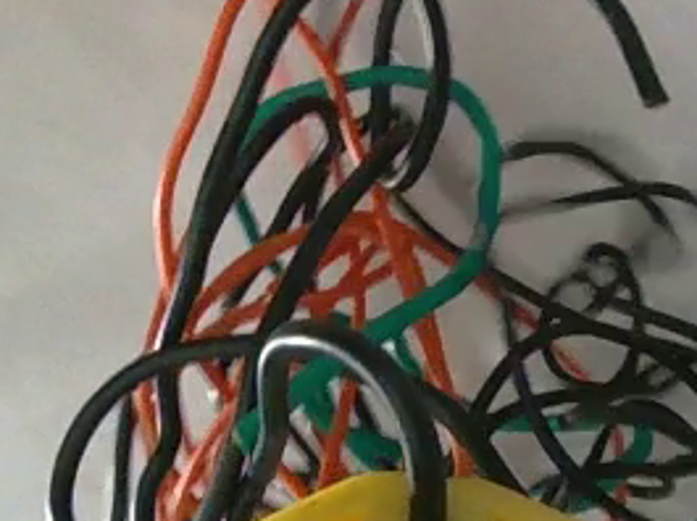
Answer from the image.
the surface at (385, 480) camera depth (centimeters): 9.1
lens-to-surface at (616, 296) distance (centimeters): 15.5
measured distance the surface at (616, 296) to the surface at (656, 232) (centimeters): 1.1
the surface at (656, 232) distance from lens (centimeters): 15.1
the surface at (143, 38) / the surface at (506, 222) distance (centimeters): 8.2
deeper object, the surface at (506, 222) vs the surface at (14, 274): surface at (14, 274)
the surface at (385, 480) → the surface at (14, 274) length (centimeters): 15.1
